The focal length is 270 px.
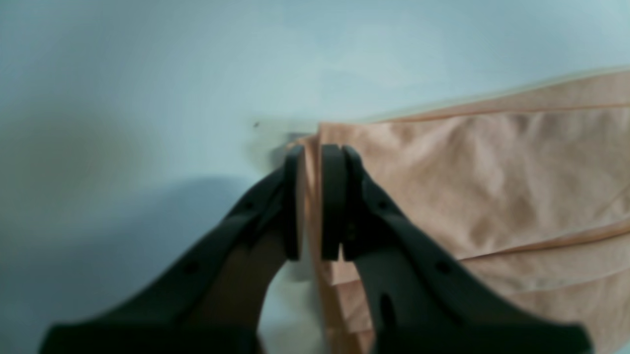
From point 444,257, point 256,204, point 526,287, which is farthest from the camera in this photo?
point 526,287

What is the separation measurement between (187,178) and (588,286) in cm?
26.4

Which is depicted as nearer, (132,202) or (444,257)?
(444,257)

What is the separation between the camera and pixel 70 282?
0.541ft

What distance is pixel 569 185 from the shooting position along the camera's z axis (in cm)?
16.7

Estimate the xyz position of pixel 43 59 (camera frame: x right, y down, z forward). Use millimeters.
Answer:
(-177, -76, 175)

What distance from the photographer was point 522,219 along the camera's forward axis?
16.6 centimetres

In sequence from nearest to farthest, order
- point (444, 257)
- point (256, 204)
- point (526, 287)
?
point (444, 257), point (256, 204), point (526, 287)

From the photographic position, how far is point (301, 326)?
16.1 centimetres

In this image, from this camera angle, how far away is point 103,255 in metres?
0.166

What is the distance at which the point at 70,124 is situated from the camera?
17.2 cm

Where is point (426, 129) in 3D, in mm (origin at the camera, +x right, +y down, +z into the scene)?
(69, -30, 166)

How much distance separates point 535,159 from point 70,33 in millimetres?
313

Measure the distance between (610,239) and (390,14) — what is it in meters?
0.207

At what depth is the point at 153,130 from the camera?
0.171 metres

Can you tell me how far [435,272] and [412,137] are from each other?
122 mm

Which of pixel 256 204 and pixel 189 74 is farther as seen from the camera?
pixel 189 74

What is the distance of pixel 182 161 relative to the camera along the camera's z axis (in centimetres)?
16.9

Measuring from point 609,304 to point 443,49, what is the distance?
19.8 centimetres

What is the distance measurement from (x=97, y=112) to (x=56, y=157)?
3.8 cm

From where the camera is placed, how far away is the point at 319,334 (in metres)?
0.160

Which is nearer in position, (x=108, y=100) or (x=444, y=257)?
(x=444, y=257)

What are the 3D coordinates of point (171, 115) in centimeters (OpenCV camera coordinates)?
(-9.1, -3.9, 17.1)
